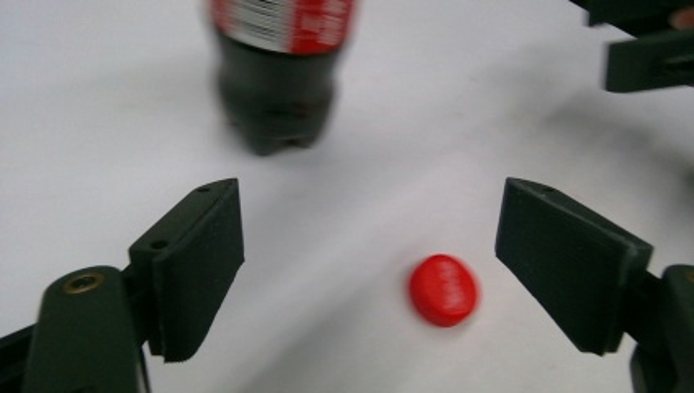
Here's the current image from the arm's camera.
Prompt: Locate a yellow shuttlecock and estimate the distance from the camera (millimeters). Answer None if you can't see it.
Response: None

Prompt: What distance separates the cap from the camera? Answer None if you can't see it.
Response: 158mm

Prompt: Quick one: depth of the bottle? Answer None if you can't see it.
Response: 156mm

